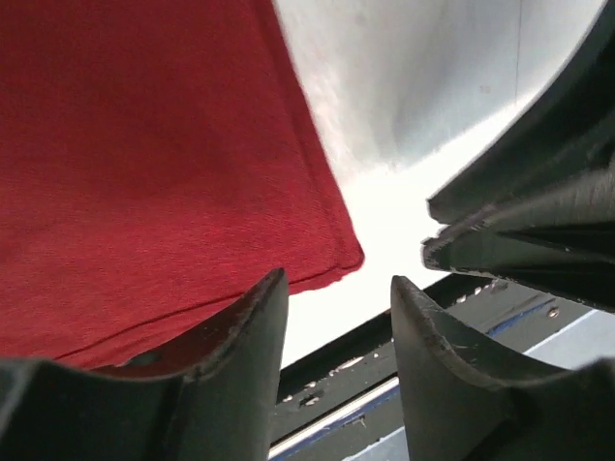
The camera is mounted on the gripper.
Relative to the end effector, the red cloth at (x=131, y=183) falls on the left.
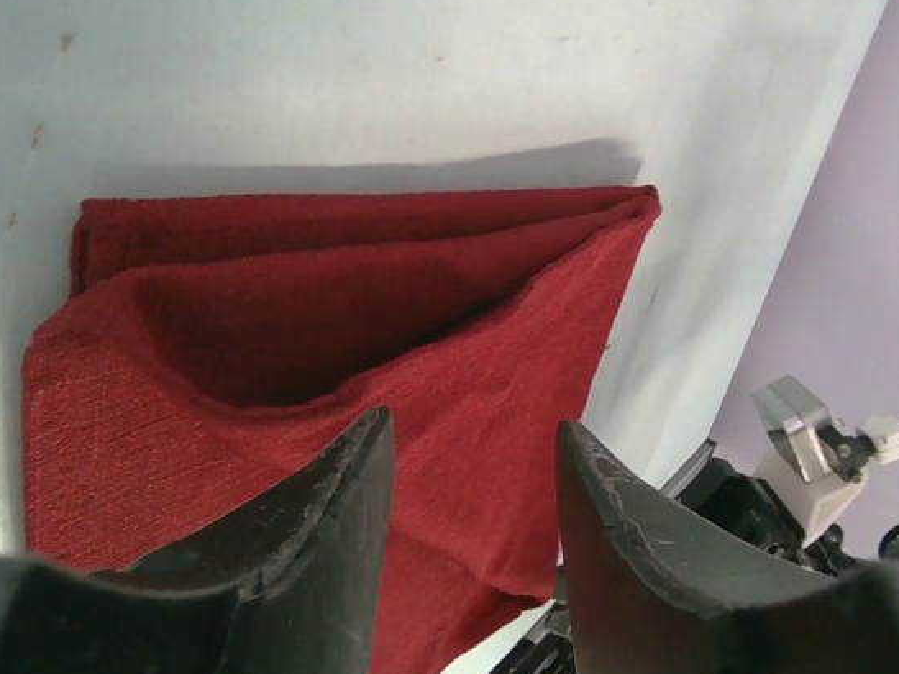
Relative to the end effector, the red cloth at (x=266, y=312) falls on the left.
